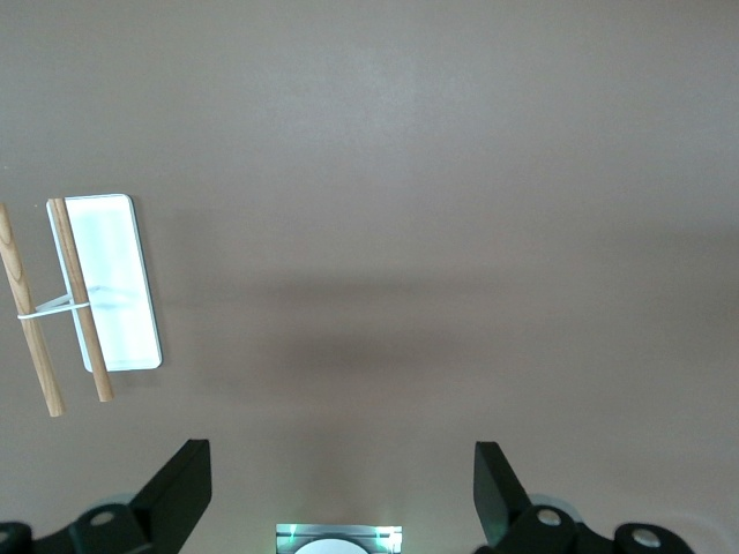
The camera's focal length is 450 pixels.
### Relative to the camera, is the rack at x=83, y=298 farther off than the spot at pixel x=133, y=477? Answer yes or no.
no

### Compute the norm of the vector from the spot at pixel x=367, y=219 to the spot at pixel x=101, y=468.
0.547 metres

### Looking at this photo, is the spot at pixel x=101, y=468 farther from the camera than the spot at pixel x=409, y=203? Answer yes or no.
yes

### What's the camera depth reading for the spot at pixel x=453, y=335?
0.615 metres

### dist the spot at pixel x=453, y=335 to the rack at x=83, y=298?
0.456 metres

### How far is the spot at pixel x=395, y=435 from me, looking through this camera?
0.653 metres

